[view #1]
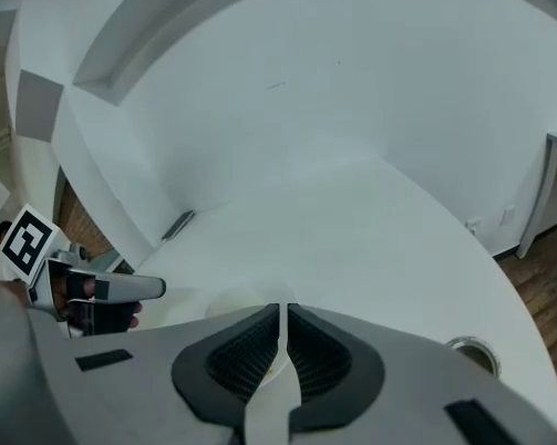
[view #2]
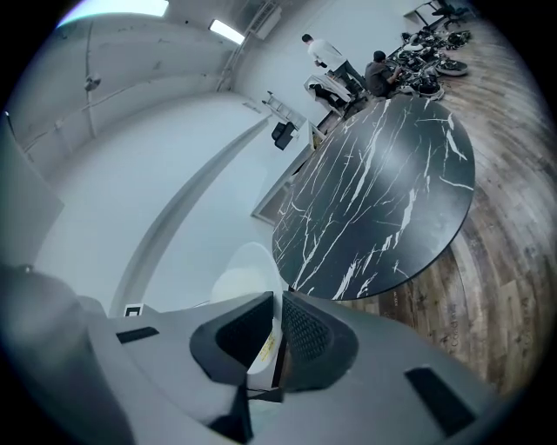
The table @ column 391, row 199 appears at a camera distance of 21 centimeters.
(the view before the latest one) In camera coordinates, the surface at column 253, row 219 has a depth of 41 centimeters.
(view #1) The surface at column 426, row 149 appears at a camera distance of 37 centimeters.
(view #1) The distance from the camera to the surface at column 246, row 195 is 58 centimeters.
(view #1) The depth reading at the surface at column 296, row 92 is 37 centimeters.
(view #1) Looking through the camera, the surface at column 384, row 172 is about 35 centimeters away.
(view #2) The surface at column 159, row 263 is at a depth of 80 centimeters.
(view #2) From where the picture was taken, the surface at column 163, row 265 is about 81 centimeters away.
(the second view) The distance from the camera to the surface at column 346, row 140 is 44 centimeters.
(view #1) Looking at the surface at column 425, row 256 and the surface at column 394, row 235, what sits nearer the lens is the surface at column 425, row 256.
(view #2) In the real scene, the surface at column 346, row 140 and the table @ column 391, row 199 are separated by 38 centimeters, point to point.
